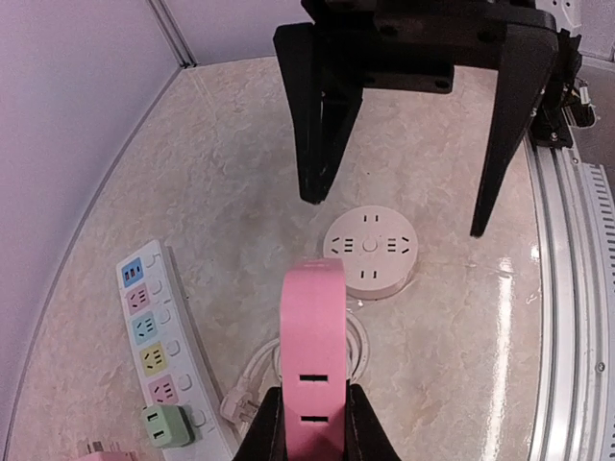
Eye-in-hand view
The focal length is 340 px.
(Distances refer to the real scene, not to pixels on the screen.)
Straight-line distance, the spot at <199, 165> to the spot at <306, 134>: 0.43 m.
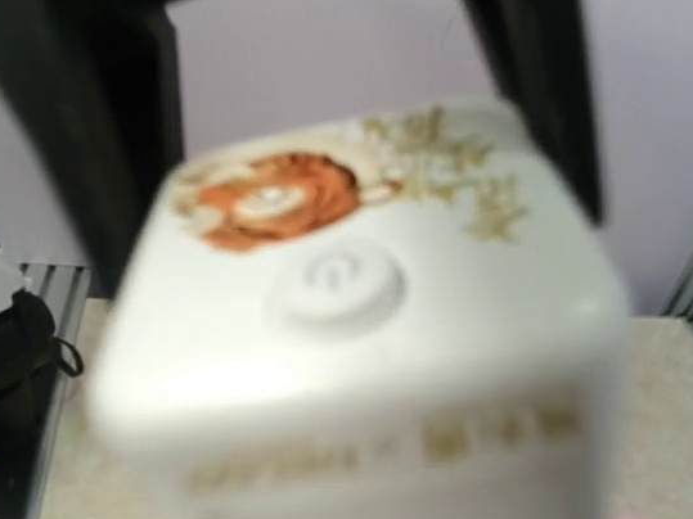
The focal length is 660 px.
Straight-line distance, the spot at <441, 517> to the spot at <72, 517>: 0.46 m.
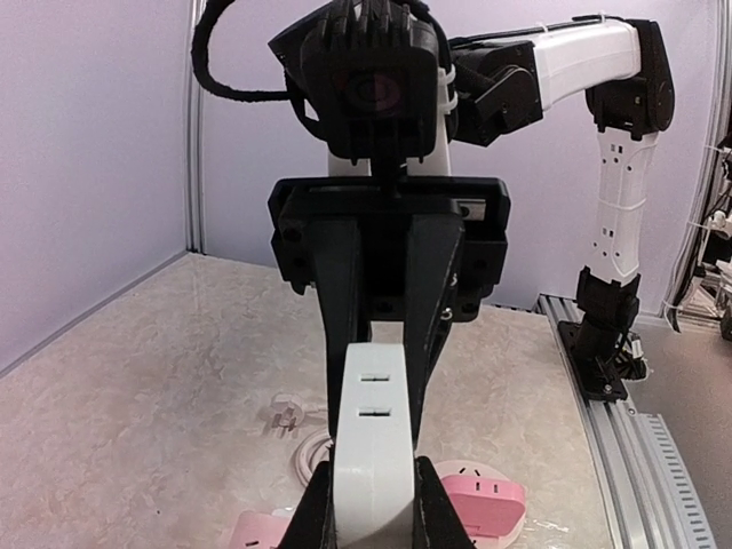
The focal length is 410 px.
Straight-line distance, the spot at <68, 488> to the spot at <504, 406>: 0.47 m.
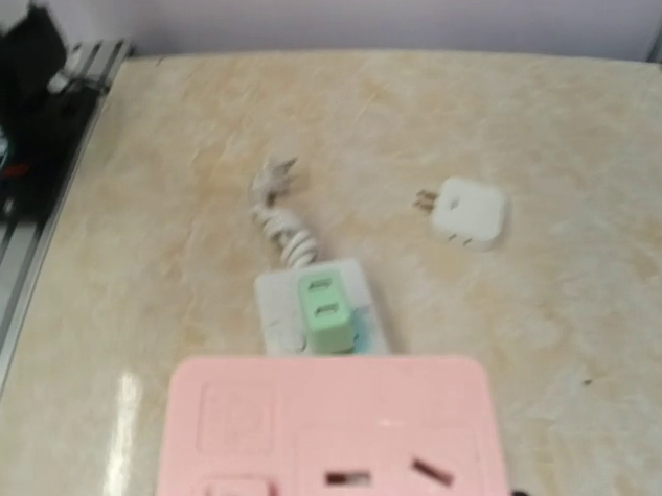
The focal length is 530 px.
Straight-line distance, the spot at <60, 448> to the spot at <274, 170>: 0.28 m.
